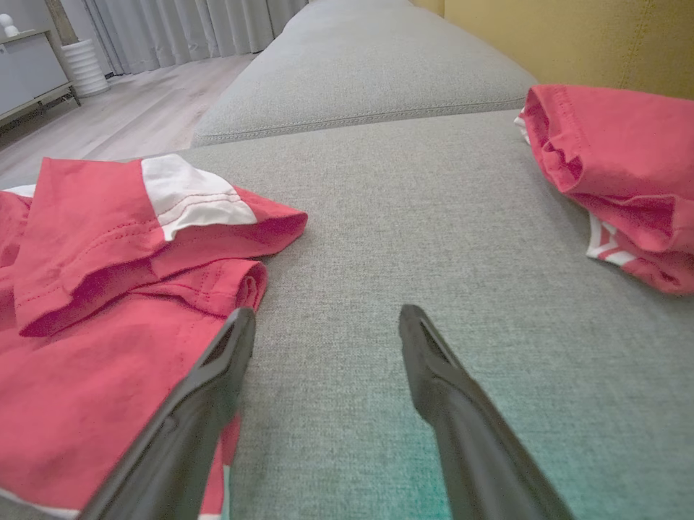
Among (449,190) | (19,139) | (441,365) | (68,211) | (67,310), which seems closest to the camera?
(441,365)

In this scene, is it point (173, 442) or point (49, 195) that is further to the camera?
point (49, 195)

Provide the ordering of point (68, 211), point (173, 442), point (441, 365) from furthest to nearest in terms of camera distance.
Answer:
1. point (68, 211)
2. point (441, 365)
3. point (173, 442)

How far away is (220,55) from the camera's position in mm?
3273

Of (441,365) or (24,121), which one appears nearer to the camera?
(441,365)

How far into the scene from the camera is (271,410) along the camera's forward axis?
12.3cm

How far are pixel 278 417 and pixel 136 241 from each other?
9.7 cm

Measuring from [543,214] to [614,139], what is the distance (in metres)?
0.05

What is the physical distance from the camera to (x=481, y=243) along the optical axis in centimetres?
18.2

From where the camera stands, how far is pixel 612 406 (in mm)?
117

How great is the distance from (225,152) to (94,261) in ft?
0.69

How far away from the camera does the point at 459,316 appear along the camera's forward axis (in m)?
0.15

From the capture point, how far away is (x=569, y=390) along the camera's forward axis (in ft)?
0.40

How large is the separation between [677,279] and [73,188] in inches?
11.34

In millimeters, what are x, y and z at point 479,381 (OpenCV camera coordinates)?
(47, 43, 126)

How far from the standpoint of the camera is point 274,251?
0.602ft

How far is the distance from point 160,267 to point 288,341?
0.07 m

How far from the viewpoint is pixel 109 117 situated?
210.6 centimetres

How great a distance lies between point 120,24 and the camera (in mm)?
3096

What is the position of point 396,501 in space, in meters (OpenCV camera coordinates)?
(0.015, 0.072, 0.101)

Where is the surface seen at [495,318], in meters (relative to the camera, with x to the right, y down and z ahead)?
(0.060, 0.024, 0.146)

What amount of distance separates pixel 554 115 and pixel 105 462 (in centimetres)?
26.6

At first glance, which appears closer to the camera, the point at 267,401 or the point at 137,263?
the point at 267,401
